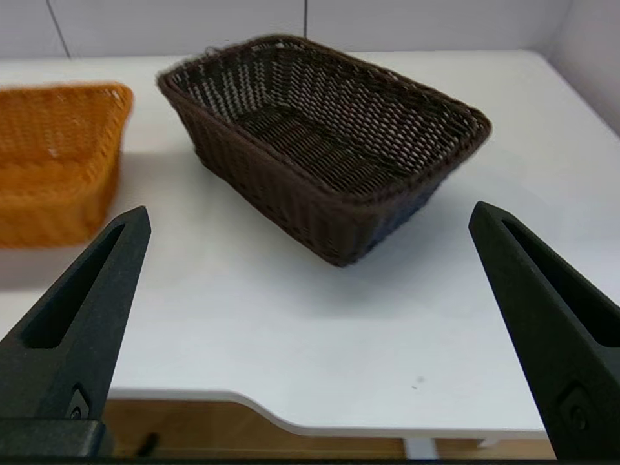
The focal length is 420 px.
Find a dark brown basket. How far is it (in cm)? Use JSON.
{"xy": [325, 141], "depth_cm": 46.1}
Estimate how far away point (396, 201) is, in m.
0.277
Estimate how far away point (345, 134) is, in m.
0.454
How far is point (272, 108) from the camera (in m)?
0.507
